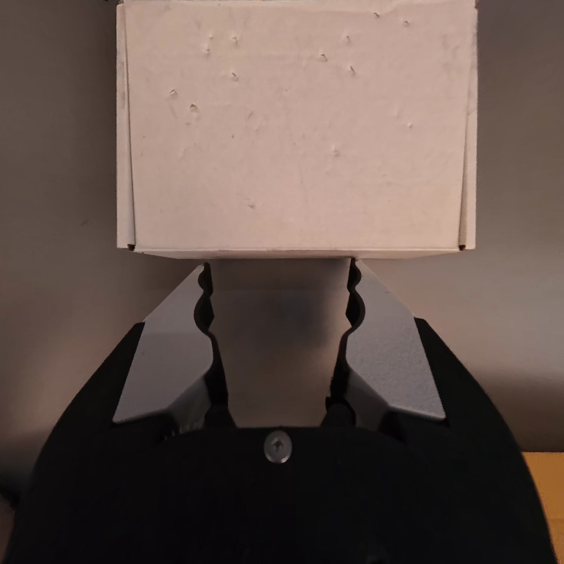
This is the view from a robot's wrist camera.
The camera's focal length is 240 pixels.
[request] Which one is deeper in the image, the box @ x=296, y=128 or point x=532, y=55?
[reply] point x=532, y=55
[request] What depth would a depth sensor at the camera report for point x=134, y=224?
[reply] 0.104m
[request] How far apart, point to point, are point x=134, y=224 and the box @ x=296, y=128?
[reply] 0.082m
